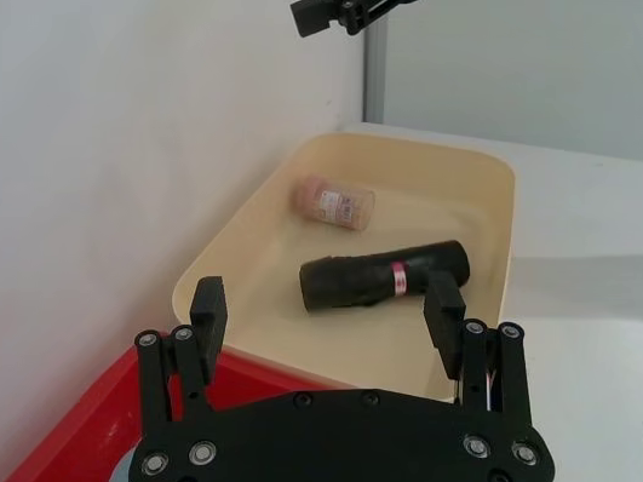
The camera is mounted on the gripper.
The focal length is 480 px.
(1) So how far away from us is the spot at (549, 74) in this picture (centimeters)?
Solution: Approx. 75.0 cm
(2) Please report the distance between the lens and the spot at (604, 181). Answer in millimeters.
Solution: Approx. 632 mm
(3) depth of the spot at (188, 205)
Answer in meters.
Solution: Approx. 0.444 m
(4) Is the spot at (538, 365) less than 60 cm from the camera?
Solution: Yep
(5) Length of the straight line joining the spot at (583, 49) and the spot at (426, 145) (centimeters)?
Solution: Approx. 36.2 cm
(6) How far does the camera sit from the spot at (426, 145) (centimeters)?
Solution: Approx. 55.8 cm
